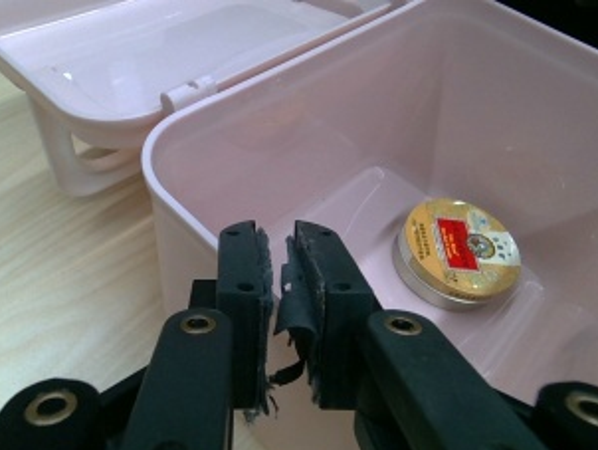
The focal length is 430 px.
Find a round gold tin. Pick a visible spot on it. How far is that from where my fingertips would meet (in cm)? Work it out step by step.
Where the fingertips would meet: pixel (278, 262), depth ≈ 11.2 cm
Round gold tin: pixel (458, 254), depth ≈ 24.8 cm
Ahead = object depth - fingertip depth = 24.8 - 11.2 = 13.6 cm
Right of the fingertips ≈ 11.8 cm
Down from the fingertips ≈ 0.4 cm
Distance = sqrt(ahead^2 + right^2 + down^2) = sqrt(13.6^2 + 11.8^2 + 0.4^2) = 18.0 cm
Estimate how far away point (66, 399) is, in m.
0.061
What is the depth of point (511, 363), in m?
0.241
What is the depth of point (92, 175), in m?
0.257
